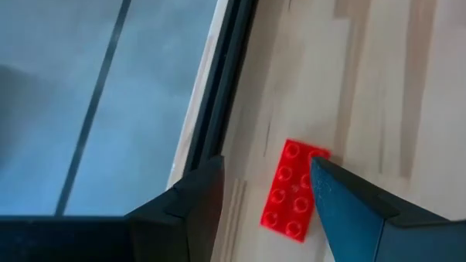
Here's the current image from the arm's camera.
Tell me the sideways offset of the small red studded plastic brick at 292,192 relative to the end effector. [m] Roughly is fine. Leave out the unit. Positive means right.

+0.02

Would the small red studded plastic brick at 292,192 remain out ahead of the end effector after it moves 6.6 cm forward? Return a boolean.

False

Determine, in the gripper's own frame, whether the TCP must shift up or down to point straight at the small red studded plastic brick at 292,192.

down

